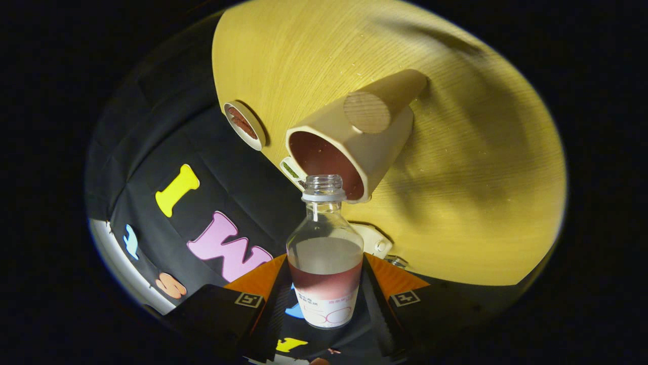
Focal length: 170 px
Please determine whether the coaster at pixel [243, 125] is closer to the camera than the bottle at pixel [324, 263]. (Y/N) N
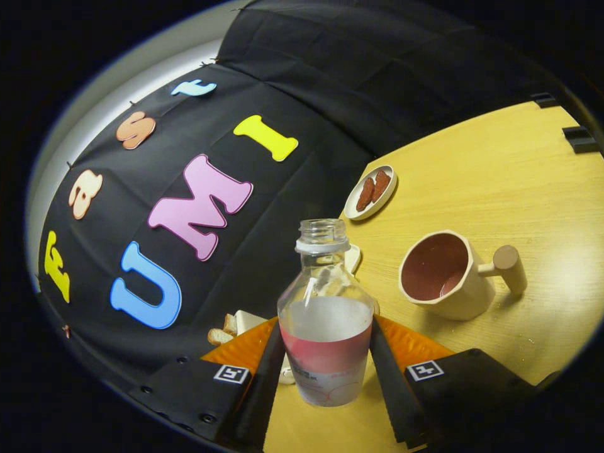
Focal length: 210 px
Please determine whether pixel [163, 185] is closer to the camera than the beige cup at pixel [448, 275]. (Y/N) N
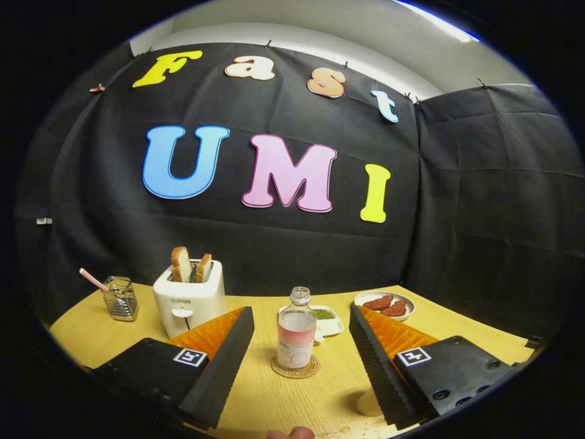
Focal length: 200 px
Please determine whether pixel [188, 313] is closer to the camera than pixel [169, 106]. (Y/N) Y
